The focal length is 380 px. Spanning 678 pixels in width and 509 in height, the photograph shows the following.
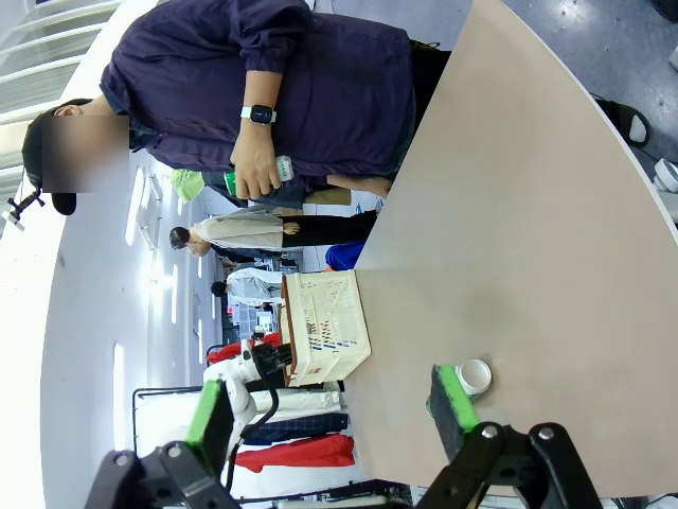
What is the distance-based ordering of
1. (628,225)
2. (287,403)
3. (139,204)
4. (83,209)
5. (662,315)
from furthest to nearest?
(139,204) → (83,209) → (287,403) → (628,225) → (662,315)

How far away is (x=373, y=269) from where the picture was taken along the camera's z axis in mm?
922

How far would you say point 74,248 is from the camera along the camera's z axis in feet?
8.416

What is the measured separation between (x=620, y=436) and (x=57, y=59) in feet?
17.741

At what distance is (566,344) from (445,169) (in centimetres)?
32.3

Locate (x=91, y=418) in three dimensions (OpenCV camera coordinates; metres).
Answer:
(-2.028, 1.278, 2.476)

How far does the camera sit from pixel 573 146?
31.0cm

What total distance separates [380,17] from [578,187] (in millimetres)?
2848

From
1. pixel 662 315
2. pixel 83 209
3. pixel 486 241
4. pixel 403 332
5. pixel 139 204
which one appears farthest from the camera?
pixel 139 204

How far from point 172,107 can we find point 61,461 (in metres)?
2.509

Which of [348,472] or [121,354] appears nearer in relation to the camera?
[348,472]

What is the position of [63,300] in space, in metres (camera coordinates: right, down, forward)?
(-2.033, 0.282, 2.283)

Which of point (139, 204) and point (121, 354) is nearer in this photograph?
point (121, 354)

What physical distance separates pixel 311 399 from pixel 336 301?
1265mm

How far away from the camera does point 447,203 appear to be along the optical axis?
1.843ft

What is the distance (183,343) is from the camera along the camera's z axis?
5.613 m

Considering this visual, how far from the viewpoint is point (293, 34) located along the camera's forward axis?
0.591 meters

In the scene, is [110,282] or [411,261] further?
[110,282]

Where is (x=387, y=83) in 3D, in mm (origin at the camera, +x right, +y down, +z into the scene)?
(92, -342, 672)

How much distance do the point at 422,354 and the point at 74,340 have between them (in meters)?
2.843

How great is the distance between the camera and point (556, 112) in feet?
1.063

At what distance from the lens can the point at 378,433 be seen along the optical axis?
0.956 metres

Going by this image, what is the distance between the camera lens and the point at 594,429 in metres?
0.289
